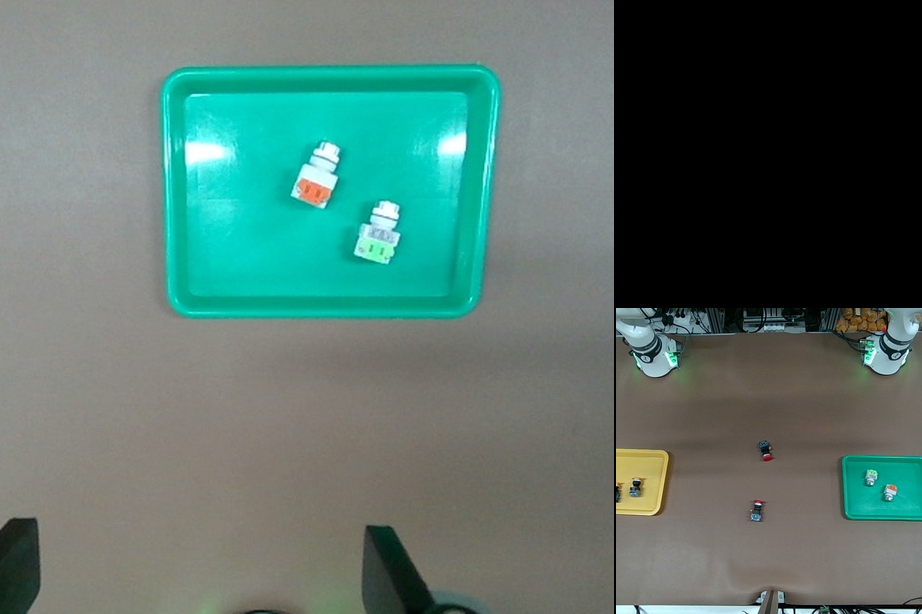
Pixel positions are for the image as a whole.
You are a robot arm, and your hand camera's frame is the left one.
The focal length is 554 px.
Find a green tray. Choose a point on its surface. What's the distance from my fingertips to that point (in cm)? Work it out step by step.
Where the fingertips would meet: at (201, 556), depth ≈ 16.4 cm
Green tray: at (182, 187), depth ≈ 58.9 cm
Forward = object depth - fingertip depth = 58.9 - 16.4 = 42.5 cm
Right of the fingertips ≈ -4.7 cm
Down from the fingertips ≈ -23.4 cm
Distance = sqrt(forward^2 + right^2 + down^2) = sqrt(42.5^2 + (-4.7)^2 + (-23.4)^2) = 48.7 cm
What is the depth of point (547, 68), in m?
0.56
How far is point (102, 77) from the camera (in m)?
0.57
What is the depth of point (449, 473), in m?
0.67
